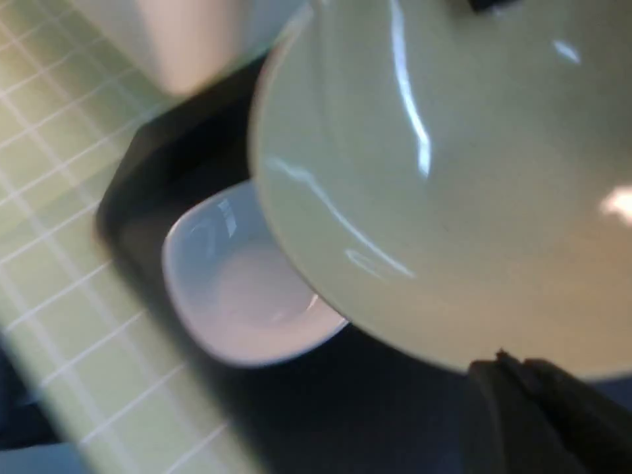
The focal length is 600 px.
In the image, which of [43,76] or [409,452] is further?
[43,76]

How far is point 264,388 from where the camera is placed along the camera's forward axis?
386 millimetres

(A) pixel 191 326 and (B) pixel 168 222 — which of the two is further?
(B) pixel 168 222

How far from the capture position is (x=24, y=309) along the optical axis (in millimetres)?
409

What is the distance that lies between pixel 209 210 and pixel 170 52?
13.1 centimetres

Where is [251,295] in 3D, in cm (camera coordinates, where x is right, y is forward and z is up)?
(-4.5, 40.9, -4.0)

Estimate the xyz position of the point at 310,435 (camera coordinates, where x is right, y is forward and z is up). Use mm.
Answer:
(-4, 372, -124)

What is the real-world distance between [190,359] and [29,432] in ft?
2.74

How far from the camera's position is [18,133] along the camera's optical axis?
48.2cm

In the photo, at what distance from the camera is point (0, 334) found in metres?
0.40

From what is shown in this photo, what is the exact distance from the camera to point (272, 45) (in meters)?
0.54

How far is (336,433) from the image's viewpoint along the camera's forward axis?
1.226ft

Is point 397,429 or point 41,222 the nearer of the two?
point 397,429

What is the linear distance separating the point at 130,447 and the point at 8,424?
33.47 inches

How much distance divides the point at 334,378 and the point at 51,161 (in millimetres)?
281

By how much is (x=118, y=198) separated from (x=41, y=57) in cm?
18.1

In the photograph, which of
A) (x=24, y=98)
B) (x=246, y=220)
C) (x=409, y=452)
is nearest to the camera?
(x=409, y=452)

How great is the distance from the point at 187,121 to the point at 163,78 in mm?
63

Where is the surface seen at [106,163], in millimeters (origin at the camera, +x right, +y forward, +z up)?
(-166, 470, 58)

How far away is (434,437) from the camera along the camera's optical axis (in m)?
0.37

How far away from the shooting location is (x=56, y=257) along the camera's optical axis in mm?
429

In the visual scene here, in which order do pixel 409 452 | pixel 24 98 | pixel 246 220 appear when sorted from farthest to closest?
1. pixel 24 98
2. pixel 246 220
3. pixel 409 452

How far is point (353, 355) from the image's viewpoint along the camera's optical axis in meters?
0.40
